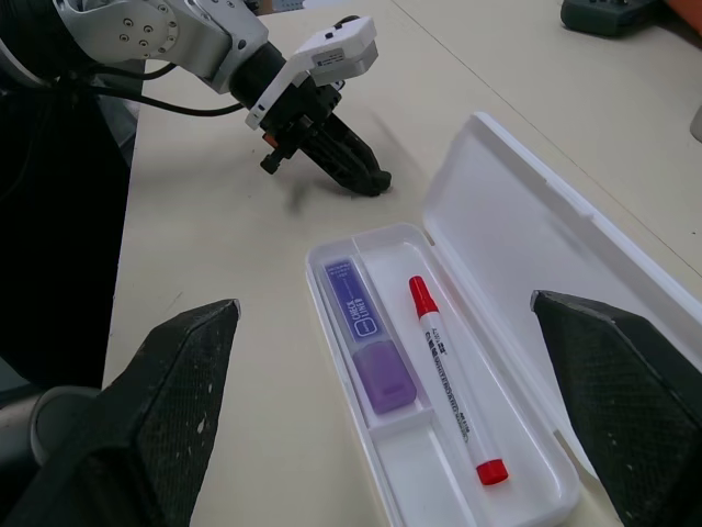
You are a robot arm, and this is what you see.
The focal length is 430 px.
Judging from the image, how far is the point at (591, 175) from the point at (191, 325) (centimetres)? 39 cm.
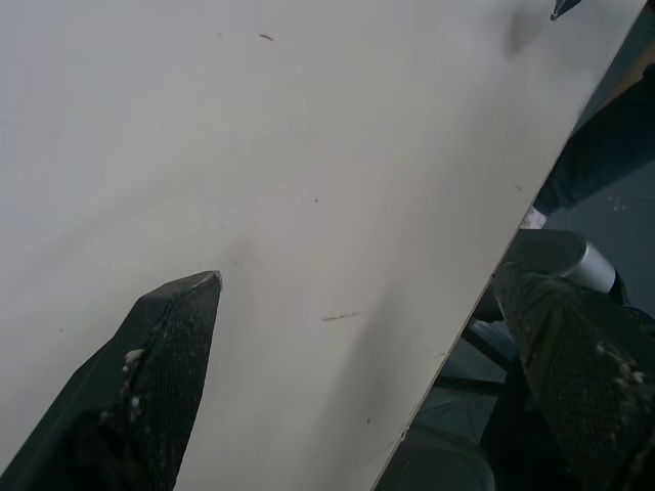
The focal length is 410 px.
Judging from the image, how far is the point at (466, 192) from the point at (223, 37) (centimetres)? 14 cm.
